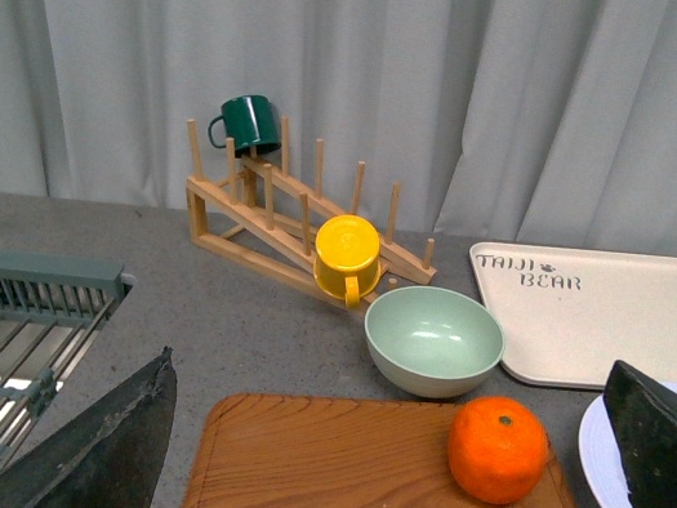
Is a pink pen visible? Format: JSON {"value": false}
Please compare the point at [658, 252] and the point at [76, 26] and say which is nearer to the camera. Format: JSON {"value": "point at [76, 26]"}
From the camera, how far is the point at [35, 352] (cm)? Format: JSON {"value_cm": 60}
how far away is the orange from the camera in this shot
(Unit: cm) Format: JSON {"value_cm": 36}
